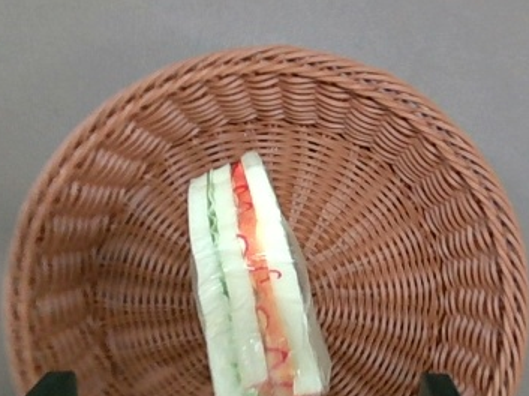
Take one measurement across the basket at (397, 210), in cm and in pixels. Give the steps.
Physical size ≈ 28.8 cm
Opposite edges: (5, 297), (528, 297)
Size in pixels = 528 - 5 = 523 px
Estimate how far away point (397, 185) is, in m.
0.361
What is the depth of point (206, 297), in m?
0.280
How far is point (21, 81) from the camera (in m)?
0.365
